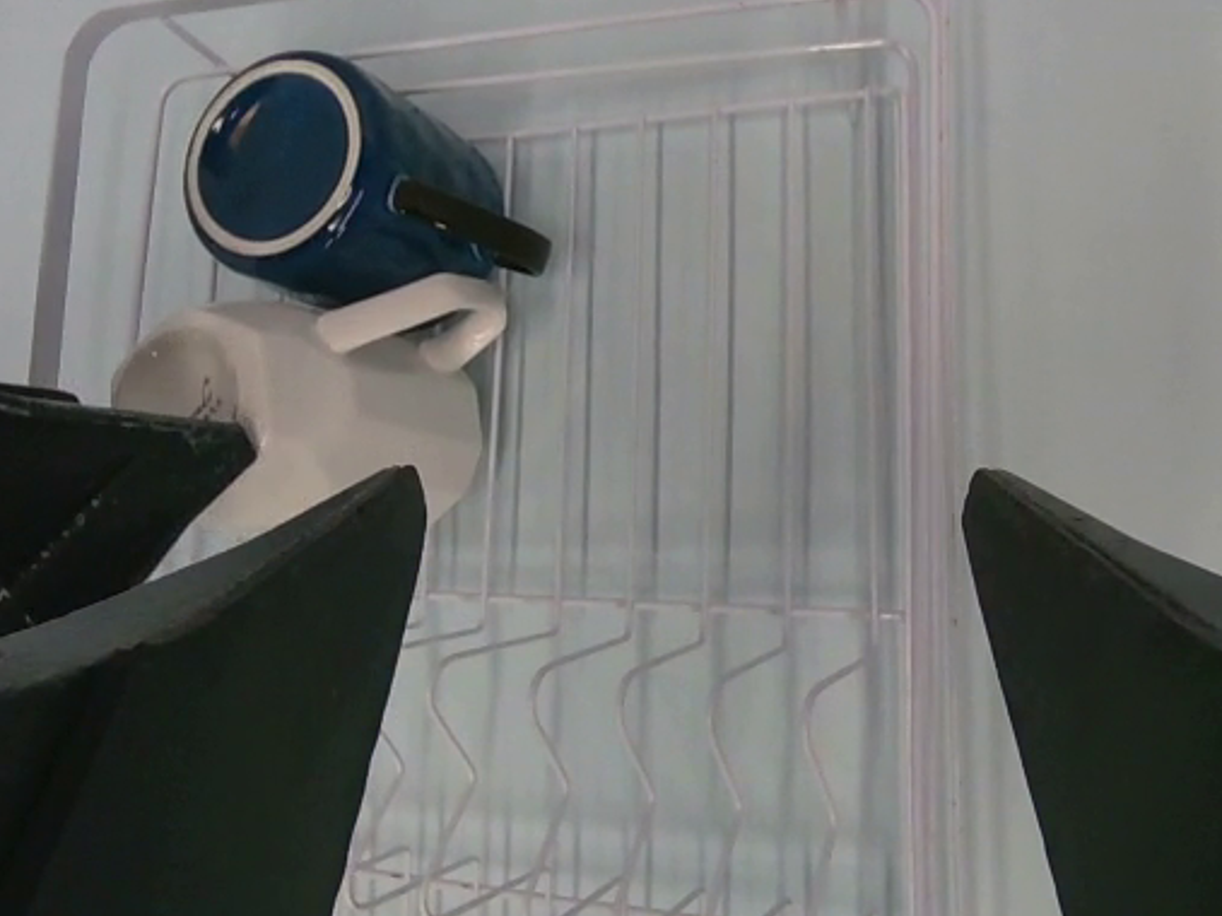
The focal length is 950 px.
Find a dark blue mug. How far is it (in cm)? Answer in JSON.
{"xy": [329, 191], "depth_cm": 30.8}
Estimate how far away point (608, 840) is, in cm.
36.6
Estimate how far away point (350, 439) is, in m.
0.300
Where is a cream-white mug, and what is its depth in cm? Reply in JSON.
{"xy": [338, 401], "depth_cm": 29.5}
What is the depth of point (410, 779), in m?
0.391
